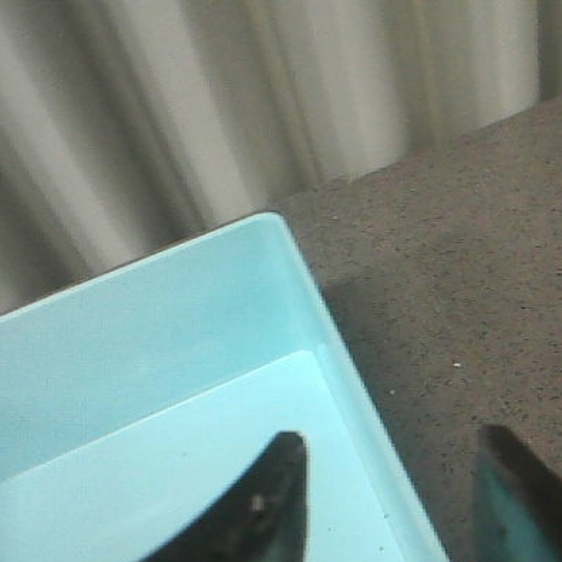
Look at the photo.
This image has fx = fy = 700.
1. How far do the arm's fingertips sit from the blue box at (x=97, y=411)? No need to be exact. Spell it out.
Thirty-two centimetres
